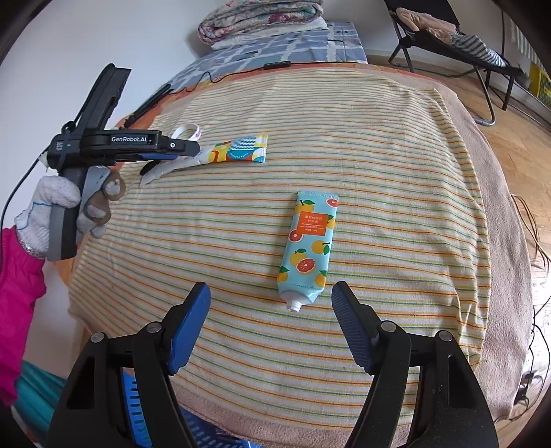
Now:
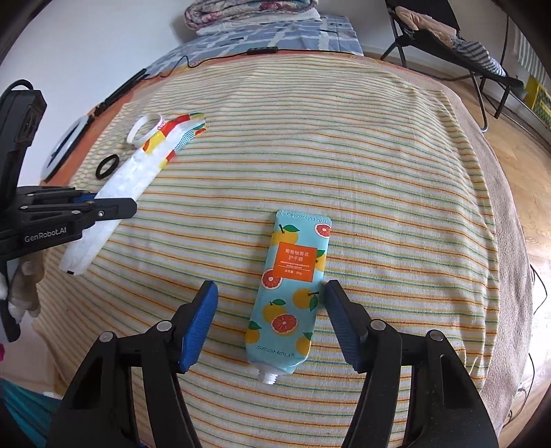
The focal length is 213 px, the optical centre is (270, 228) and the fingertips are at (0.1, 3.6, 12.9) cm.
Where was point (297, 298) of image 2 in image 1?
[314, 247]
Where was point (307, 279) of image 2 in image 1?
[321, 234]
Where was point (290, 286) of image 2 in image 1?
[309, 239]
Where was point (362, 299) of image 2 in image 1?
[364, 250]
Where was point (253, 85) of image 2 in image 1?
[274, 98]
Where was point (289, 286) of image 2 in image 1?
[308, 239]
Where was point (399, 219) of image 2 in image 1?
[392, 193]
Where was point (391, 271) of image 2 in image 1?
[385, 230]
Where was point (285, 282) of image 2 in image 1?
[305, 236]
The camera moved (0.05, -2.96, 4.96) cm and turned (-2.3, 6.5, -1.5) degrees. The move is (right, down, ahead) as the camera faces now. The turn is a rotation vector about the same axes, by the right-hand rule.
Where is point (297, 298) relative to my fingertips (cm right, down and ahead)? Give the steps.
Same point in image 1: (314, 247)
Lens distortion: small
Without the rotation = (314, 247) rotated by (2.3, -6.5, 1.5) degrees = (289, 239)
Parallax in y = 239 − 298 = -59 px
Pixels from centre = 239 − 228 = 11 px
Depth = (focal length × move down − pixels from centre × move ahead) / parallax = (213 × (-2.96) − 11 × 4.96) / (-59) = (-630.48 − 54.56) / (-59) = -685.04 / (-59) = 11.6 cm
Right of the camera ≈ 1.5 cm
Down from the camera ≈ 4.0 cm
From the fingertips = (right, down, depth) − fingertips = (1.5, 4.0, 11.6) − (0.1, 3.6, 12.9) = (1.4, 0.4, -1.3) cm
Between the fingers? yes
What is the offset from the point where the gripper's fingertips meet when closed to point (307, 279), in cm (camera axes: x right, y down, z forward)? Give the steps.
Same point in image 1: (321, 234)
Lens distortion: small
Without the rotation = (321, 234) rotated by (2.3, -6.5, 1.5) degrees = (296, 226)
Parallax in y = 226 − 279 = -53 px
Pixels from centre = 226 − 228 = -2 px
Depth = (focal length × move down − pixels from centre × move ahead) / parallax = (213 × (-2.96) − (-2) × 4.96) / (-53) = (-630.48 − (-9.92)) / (-53) = -620.56 / (-53) = 11.7 cm
Right of the camera = (x − centre x) × depth / focal length = (307 − 270) × 11.7 / 213 = 2.0 cm
Down from the camera = (y − centre y) × depth / focal length = (279 − 228) × 11.7 / 213 = 2.8 cm
From the fingertips = (right, down, depth) − fingertips = (2.0, 2.8, 11.7) − (0.1, 3.6, 12.9) = (1.9, -0.8, -1.2) cm
Between the fingers? maybe
